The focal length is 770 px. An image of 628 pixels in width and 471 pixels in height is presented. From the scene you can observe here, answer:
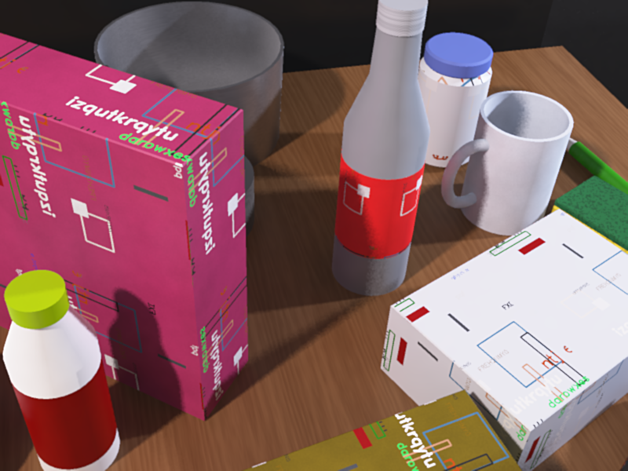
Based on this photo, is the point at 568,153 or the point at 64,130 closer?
the point at 64,130

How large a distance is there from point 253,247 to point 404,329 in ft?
0.60

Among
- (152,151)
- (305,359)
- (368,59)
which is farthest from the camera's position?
(368,59)

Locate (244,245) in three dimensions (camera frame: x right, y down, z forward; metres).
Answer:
(-0.043, 0.006, 0.471)

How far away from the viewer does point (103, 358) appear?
1.704ft

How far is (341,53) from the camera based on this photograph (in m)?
0.92

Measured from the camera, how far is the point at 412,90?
499 millimetres

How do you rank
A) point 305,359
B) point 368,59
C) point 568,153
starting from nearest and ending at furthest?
point 305,359 < point 568,153 < point 368,59

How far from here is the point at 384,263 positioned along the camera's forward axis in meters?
0.58

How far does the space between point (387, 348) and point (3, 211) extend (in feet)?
0.87

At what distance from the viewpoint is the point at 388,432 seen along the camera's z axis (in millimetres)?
428

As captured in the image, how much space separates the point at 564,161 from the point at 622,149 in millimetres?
68

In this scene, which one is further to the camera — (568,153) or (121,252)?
(568,153)

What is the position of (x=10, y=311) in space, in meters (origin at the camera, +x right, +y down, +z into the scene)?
(-0.154, 0.038, 0.388)

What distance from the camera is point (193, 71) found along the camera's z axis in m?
0.80

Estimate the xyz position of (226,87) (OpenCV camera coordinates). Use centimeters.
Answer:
(-7.3, -12.4, 64.2)

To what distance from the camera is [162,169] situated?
37.6 centimetres

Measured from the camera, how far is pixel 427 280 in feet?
2.02

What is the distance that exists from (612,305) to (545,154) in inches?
5.79

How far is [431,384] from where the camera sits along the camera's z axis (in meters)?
0.50

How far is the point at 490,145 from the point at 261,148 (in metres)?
0.21

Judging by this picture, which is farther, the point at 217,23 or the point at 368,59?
the point at 368,59

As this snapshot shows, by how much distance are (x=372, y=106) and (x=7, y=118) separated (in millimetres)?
224
